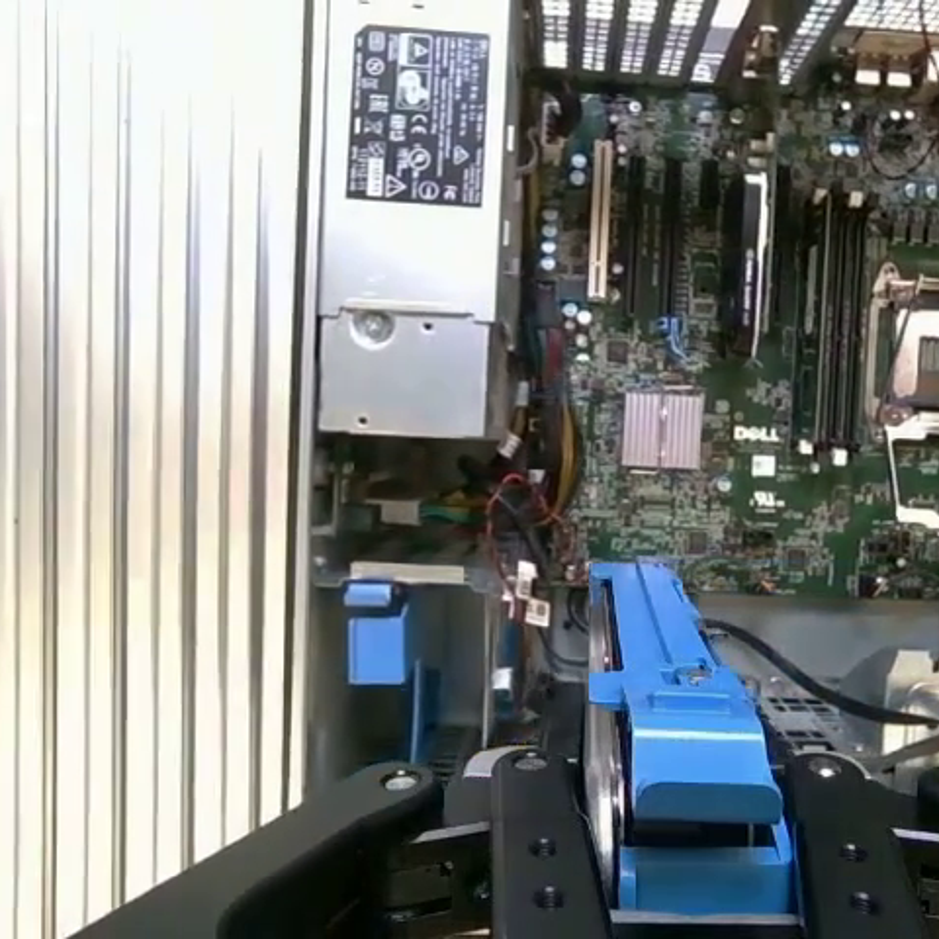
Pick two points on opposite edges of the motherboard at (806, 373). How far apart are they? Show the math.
Physical size ≈ 28.9 cm
Edges: (796, 590), (819, 92)
Apparent size = sqrt((819 - 796)^2 + (590 - 92)^2) = 499 px
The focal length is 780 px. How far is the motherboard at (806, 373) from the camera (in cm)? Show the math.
Distance from the camera = focal length * physical size / apparent size = 780 * 28.9 / 499 = 45.2 cm
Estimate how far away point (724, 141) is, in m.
0.443
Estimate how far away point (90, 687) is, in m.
0.299
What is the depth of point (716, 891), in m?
0.097
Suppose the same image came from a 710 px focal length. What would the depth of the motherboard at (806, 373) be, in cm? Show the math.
Distance from the camera = focal length * physical size / apparent size = 710 * 28.9 / 499 = 41.1 cm
